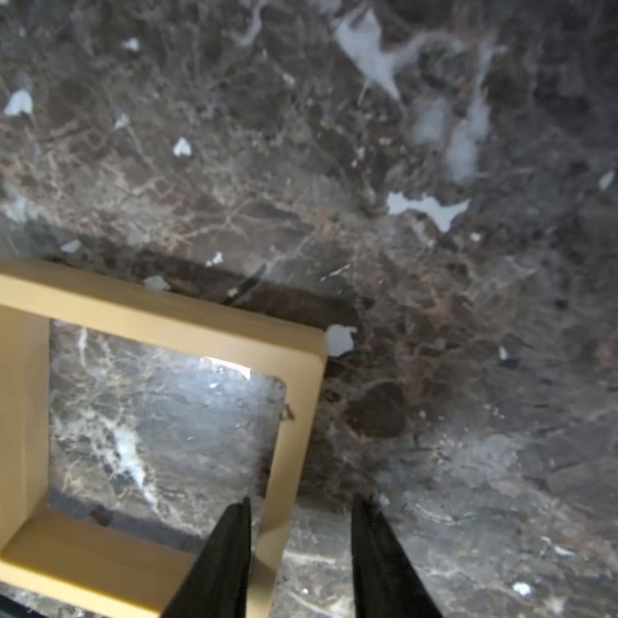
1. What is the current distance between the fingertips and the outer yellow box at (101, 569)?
About 6.6 centimeters.
